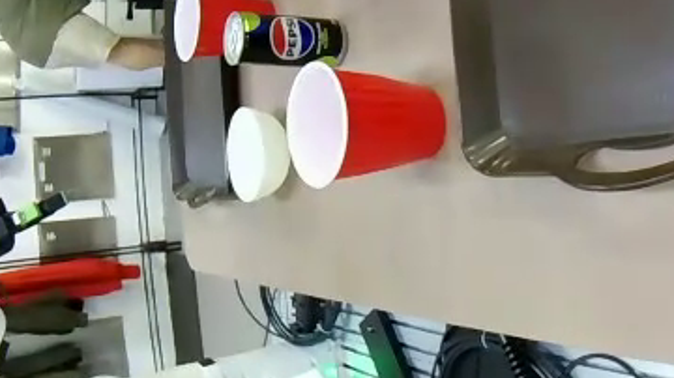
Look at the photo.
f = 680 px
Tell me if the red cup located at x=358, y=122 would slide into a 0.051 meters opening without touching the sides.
Nope.
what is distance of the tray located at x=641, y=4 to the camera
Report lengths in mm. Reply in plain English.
Along the camera's viewing axis, the tray located at x=641, y=4 is 394 millimeters out.
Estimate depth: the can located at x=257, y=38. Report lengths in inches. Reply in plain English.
Relative to the camera, the can located at x=257, y=38 sits at a depth of 24.2 inches.
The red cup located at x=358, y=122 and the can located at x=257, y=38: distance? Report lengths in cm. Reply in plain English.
The estimated distance from the can located at x=257, y=38 to the red cup located at x=358, y=122 is 19.1 centimeters.
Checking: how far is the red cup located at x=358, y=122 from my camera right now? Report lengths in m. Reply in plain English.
From where the picture was taken, the red cup located at x=358, y=122 is about 0.493 meters away.
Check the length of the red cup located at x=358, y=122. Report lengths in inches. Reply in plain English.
The longest visible dimension of the red cup located at x=358, y=122 is 5.2 inches.
